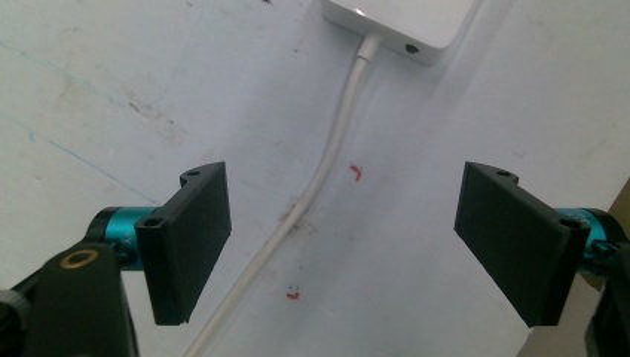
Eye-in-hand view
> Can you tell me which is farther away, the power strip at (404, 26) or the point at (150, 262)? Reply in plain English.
Of the power strip at (404, 26) and the point at (150, 262), the one sitting further away is the power strip at (404, 26).
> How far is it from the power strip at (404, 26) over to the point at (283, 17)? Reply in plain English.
Measured in 3D, the distance from the power strip at (404, 26) to the point at (283, 17) is 87 mm.
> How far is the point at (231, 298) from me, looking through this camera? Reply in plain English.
Relative to the camera, the point at (231, 298) sits at a depth of 230 mm.
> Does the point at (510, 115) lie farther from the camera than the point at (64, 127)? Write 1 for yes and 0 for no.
0
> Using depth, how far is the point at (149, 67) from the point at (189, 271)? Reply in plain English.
As the crow flies, the point at (149, 67) to the point at (189, 271) is 213 mm.
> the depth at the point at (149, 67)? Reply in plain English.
The camera is separated from the point at (149, 67) by 239 mm.
